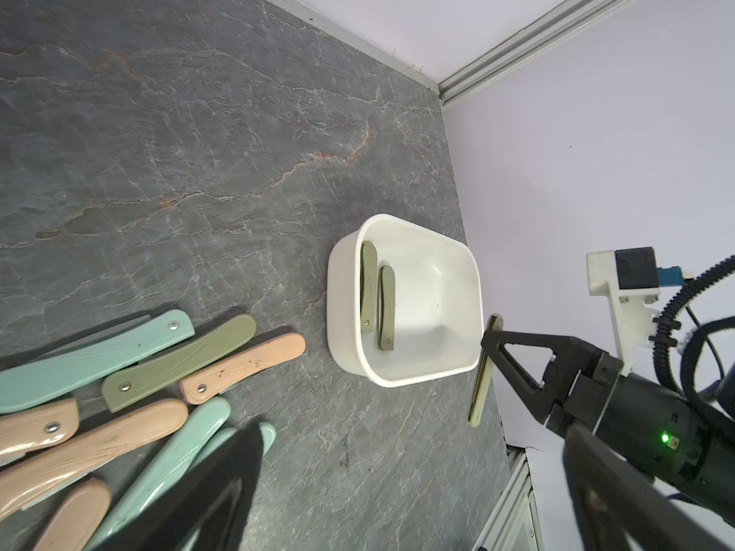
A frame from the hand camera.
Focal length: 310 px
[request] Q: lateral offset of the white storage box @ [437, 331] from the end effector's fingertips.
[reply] right: 5.4 cm
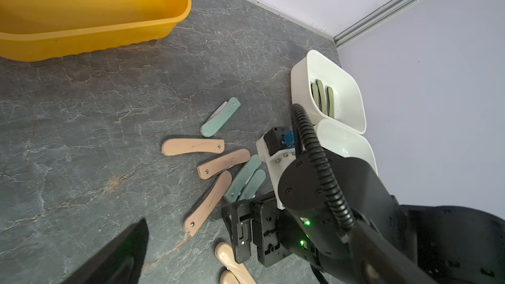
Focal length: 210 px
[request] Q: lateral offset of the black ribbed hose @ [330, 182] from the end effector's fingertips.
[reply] right: 5.0 cm
